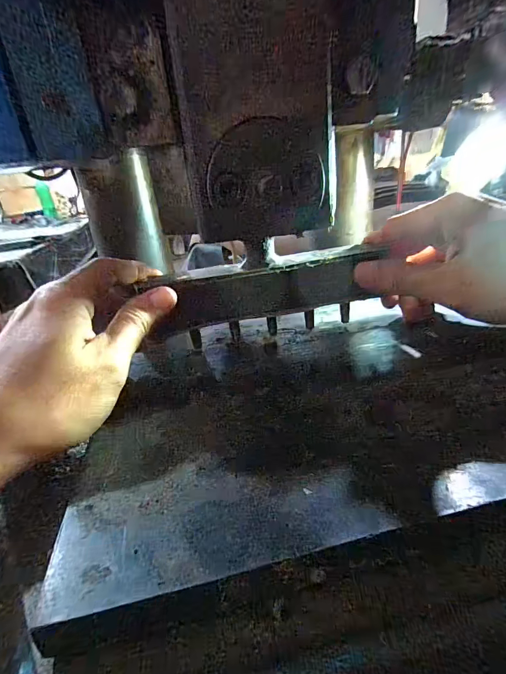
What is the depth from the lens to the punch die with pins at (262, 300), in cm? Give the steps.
Opposite edges: (137, 292), (383, 249)
True size across the view: about 15.7 cm
Size in the image = sqrt((383 - 137)^2 + (292 - 249)^2) = 250 px
Focal length: about 370 px
Depth = focal length * true size / size in the image = 370 * 15.7 / 250 = 23.2 cm
